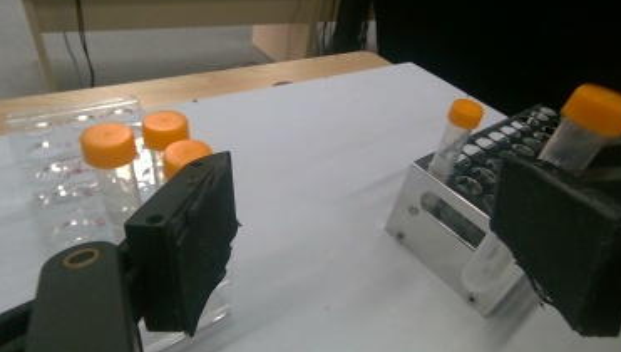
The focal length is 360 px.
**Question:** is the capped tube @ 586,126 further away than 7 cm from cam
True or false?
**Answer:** True.

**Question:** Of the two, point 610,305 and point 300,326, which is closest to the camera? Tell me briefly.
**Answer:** Point 610,305, by the look of it.

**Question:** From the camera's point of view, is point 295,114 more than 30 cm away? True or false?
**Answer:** True.

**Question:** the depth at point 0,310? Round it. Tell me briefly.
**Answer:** Maybe 22 cm.

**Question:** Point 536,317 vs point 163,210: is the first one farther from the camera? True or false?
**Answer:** True.

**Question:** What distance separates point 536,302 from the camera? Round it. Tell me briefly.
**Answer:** About 28 cm from the camera.

